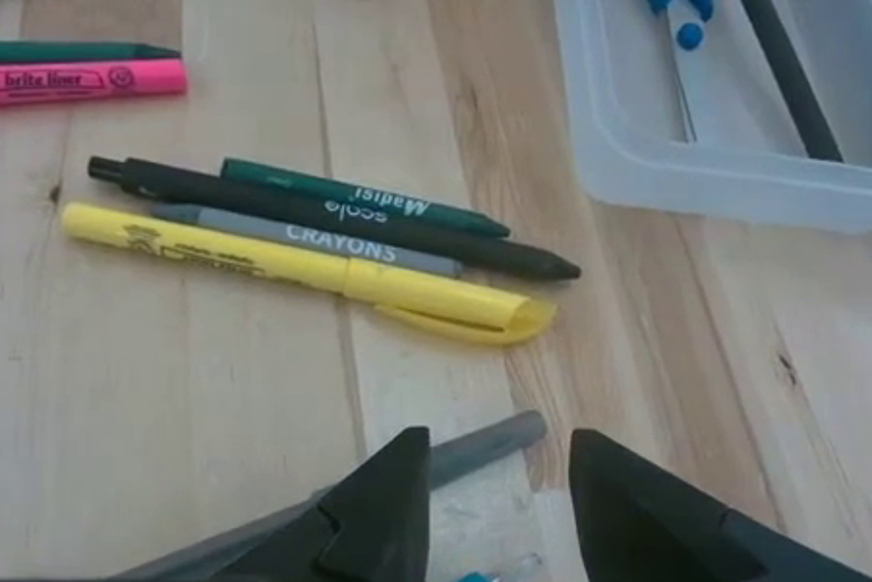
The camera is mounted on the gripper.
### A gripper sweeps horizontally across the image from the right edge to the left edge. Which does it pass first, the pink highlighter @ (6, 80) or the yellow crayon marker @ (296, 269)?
The yellow crayon marker.

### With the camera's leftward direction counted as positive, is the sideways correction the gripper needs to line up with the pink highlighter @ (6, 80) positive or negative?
Positive.

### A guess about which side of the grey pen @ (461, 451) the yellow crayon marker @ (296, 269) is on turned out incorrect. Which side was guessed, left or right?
Right.

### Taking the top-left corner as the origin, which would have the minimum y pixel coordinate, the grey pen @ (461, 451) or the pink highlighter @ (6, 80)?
The pink highlighter.

